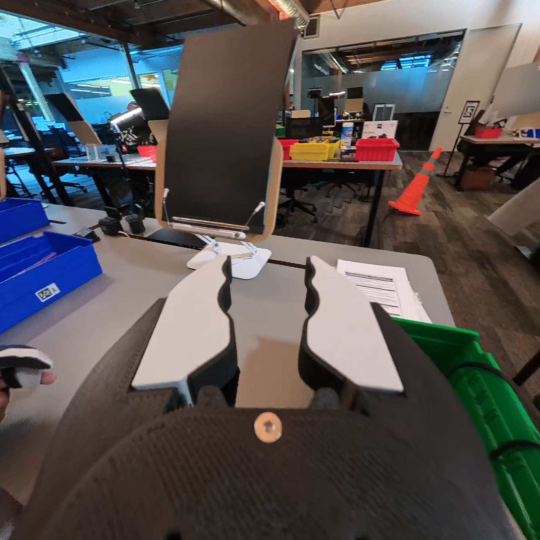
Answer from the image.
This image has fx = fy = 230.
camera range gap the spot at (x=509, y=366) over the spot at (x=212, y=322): 105.6 centimeters.
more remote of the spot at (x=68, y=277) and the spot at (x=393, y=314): The spot at (x=68, y=277).
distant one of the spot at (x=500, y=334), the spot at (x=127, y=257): The spot at (x=500, y=334).
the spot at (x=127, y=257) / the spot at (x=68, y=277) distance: 17.2 centimeters.
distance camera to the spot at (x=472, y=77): 495.7 centimeters.
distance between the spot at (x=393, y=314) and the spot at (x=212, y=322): 50.4 centimeters.
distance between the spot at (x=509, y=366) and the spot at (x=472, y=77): 687.2 centimeters.
